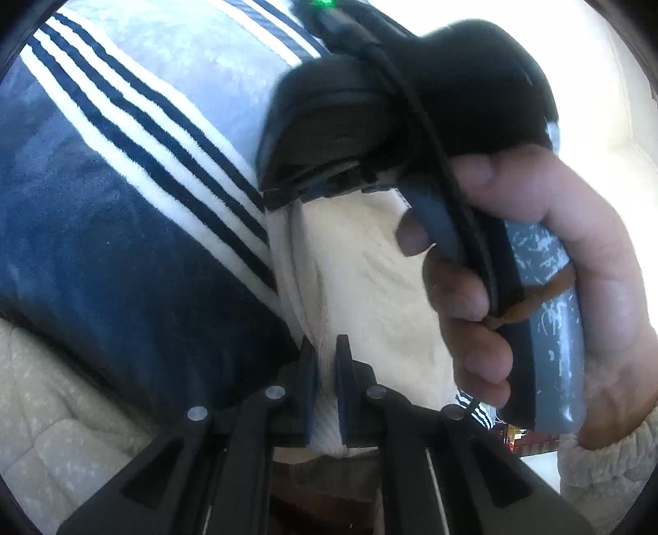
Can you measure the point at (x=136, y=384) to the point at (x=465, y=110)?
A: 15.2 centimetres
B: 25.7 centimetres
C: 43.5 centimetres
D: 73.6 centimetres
A
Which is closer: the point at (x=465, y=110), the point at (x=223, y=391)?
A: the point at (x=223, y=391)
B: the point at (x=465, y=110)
B
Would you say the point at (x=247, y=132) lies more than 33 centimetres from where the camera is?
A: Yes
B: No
B
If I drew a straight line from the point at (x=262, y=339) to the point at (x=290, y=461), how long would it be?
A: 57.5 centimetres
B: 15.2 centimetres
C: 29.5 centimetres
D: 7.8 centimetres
D
